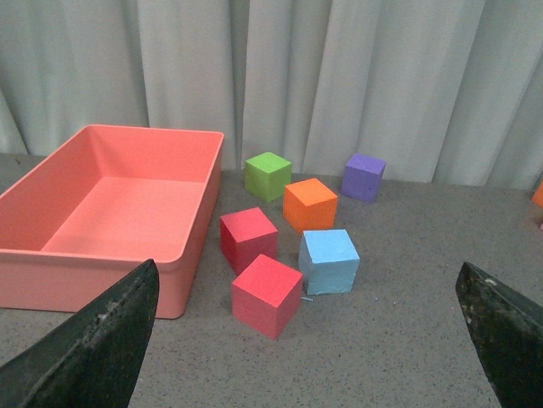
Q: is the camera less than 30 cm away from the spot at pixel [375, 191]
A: no
